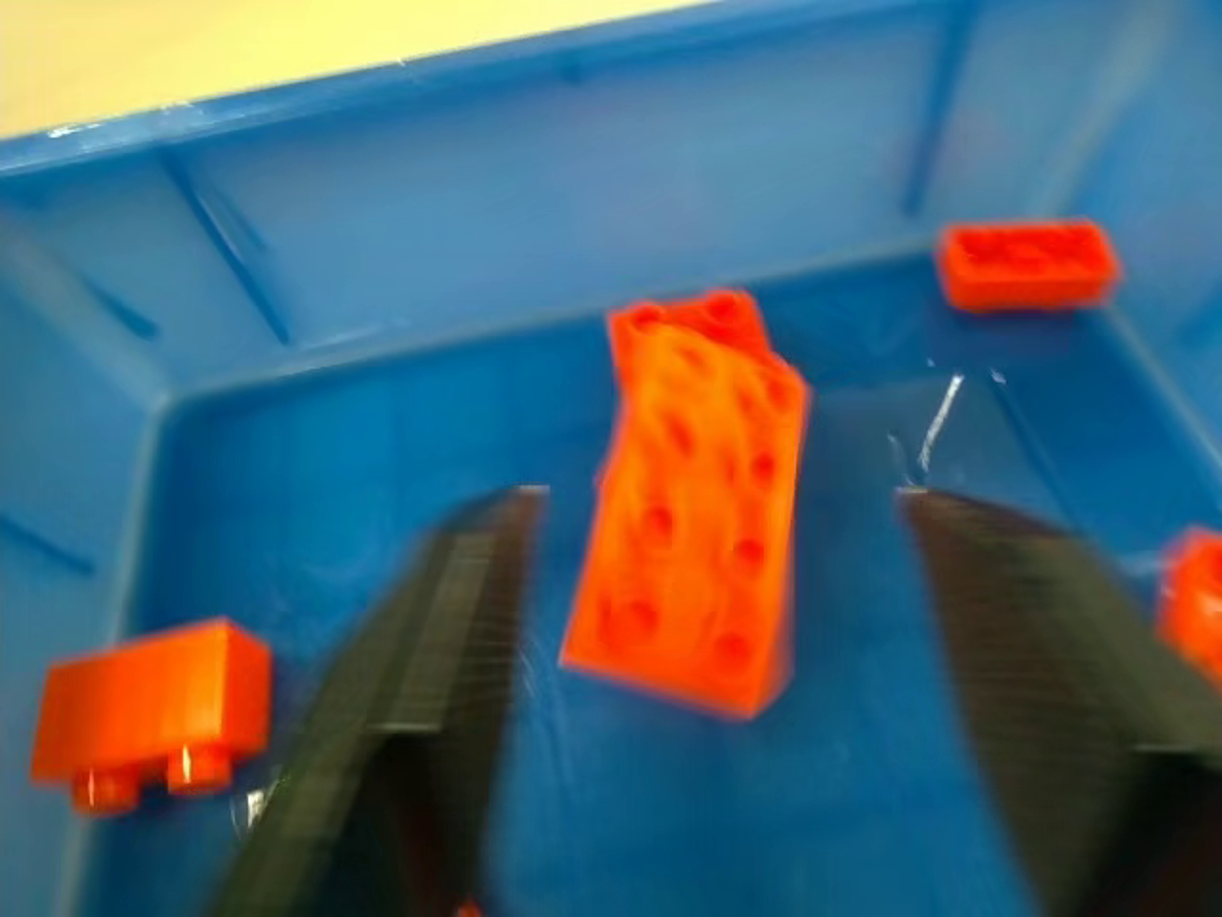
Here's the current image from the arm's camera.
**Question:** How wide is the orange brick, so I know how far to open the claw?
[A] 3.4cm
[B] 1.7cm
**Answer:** [A] 3.4cm

